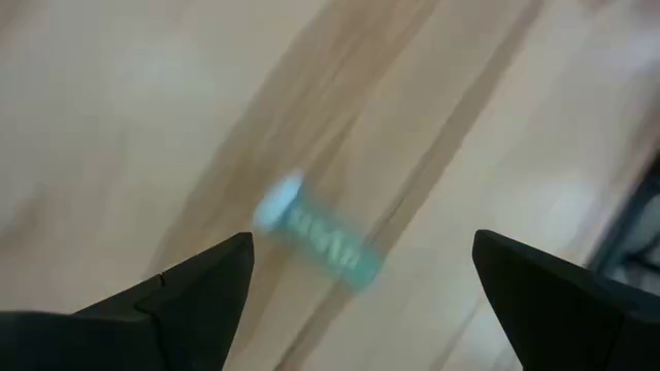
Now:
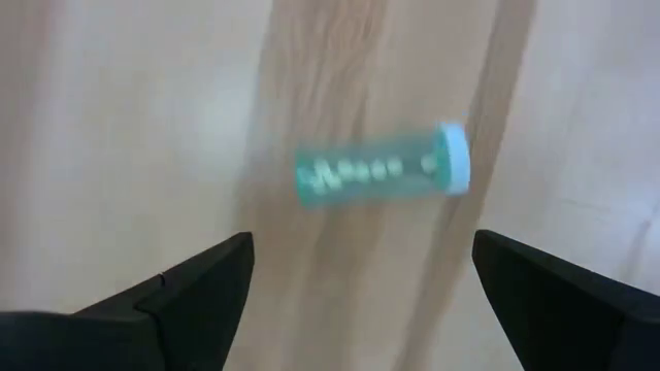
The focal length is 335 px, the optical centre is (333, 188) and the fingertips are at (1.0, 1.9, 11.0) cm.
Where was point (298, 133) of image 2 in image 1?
[291, 125]
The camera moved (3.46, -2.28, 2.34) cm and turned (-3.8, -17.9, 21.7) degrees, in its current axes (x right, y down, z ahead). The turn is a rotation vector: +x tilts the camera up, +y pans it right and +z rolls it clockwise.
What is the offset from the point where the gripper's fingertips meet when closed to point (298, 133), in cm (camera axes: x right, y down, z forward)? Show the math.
In image 1: (291, 125)
Lens distortion: small
Without the rotation = (291, 125) rotated by (3.8, 17.9, -21.7) degrees = (369, 103)
Disparity in x = 369 - 298 = 71 px
Pixels from centre = 369 - 333 = 36 px
Depth = (focal length * move right - pixels from centre * move ahead) / disparity = (335 * 3.46 - 36 * 2.34) / 71 = (1159.1 - 84.24) / 71 = 1074.86 / 71 = 15.1 cm
Right of the camera = (x - centre x) * depth / focal length = (298 - 333) * 15.1 / 335 = -1.6 cm
Down from the camera = (y - centre y) * depth / focal length = (133 - 188) * 15.1 / 335 = -2.5 cm
Offset = (right, down, depth) - fingertips = (-1.6, -2.5, 15.1) - (1.0, 1.9, 11.0) = (-2.6, -4.4, 4.1) cm
Is that point where the fingertips would close? no
